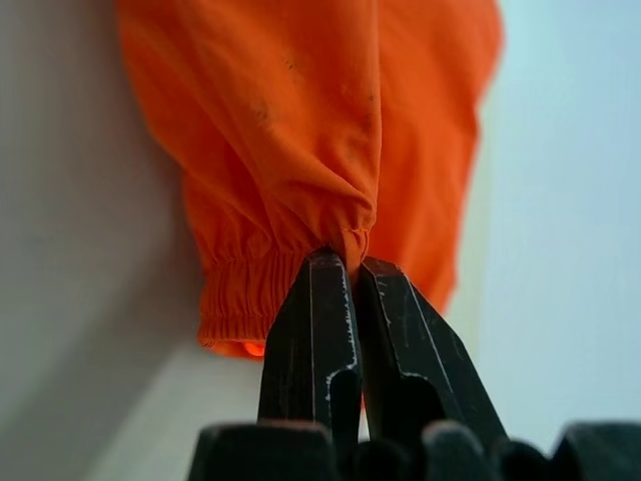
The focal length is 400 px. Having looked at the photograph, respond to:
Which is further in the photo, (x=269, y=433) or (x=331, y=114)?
(x=331, y=114)

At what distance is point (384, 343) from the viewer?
64 mm

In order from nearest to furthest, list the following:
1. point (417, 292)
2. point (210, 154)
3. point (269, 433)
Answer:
point (269, 433), point (417, 292), point (210, 154)

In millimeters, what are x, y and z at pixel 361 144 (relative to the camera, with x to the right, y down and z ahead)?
(11, -23, 96)

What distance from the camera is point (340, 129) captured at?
96mm

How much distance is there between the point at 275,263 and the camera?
4.18 inches

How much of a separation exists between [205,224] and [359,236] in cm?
4.9

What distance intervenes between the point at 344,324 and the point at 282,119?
49 millimetres

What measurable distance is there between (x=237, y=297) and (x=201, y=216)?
0.084ft

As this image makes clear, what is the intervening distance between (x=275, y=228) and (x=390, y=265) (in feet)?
0.103

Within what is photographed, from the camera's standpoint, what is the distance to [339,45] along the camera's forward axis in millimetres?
94

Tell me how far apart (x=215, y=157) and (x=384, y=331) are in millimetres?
66

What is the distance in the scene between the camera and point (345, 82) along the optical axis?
0.096 m

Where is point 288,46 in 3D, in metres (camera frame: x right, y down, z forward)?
(-0.006, -0.046, 0.094)

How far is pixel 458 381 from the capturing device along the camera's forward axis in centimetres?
5.9

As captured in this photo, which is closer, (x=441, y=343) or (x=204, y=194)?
(x=441, y=343)

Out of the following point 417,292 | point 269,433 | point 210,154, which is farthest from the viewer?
point 210,154

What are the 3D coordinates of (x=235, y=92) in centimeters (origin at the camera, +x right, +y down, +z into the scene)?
(-1.8, -3.3, 8.7)

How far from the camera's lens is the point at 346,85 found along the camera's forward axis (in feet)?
0.314

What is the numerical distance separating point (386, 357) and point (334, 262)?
0.93 inches

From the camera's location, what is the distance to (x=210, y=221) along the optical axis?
11.5 centimetres

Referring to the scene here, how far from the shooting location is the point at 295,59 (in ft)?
0.309

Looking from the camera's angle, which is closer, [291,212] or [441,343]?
[441,343]
